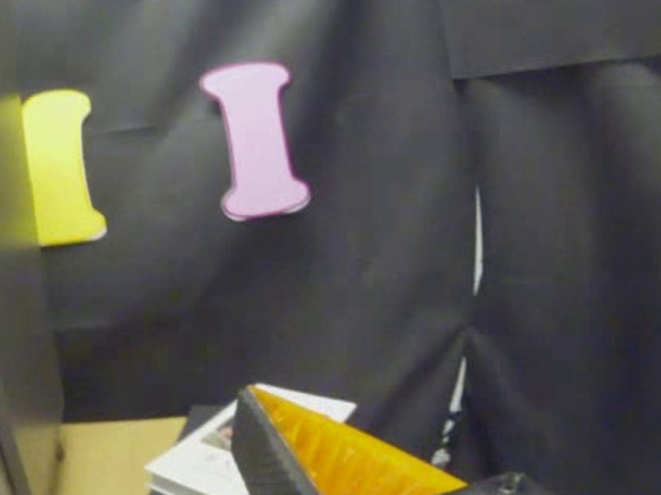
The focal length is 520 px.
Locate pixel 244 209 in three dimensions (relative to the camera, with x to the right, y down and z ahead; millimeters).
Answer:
(-140, -70, 821)

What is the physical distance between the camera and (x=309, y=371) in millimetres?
895

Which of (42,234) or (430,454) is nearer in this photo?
(42,234)

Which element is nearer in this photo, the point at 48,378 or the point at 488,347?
the point at 48,378

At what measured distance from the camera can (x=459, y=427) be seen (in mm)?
1039

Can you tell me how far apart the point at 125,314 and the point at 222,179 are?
0.294 meters

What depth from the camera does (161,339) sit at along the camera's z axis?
2.594 feet

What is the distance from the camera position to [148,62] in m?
0.775

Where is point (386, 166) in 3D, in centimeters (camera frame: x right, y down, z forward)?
(10.3, -15.2, 88.1)

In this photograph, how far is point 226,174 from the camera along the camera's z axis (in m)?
0.804

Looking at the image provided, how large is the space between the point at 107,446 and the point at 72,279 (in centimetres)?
30.7

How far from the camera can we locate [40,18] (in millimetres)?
700

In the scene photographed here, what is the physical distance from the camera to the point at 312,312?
88.1 centimetres

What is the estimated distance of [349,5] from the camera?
0.837 meters

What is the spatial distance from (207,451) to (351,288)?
0.440 metres

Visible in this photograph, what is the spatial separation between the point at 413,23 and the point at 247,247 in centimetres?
55.3

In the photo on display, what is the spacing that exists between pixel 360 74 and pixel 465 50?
213 mm

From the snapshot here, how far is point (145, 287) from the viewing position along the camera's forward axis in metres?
0.771

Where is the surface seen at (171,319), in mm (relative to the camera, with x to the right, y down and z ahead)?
(-253, 134, 794)

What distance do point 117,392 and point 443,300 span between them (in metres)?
0.606
